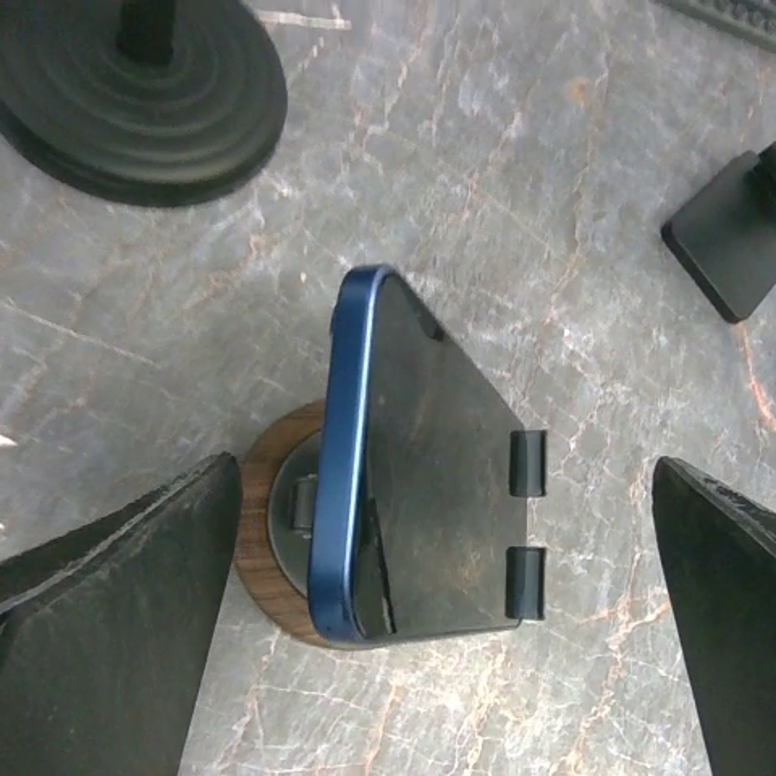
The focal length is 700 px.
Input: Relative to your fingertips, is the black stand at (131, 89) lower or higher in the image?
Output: The black stand at (131, 89) is higher in the image.
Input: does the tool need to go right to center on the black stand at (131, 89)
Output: no
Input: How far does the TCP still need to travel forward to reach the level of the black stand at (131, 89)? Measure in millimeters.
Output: It's 168 millimeters.
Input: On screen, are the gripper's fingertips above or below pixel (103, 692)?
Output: In the shot, the gripper's fingertips are above pixel (103, 692).
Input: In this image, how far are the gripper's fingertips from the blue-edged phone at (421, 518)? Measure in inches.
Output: Approximately 0.4 inches.
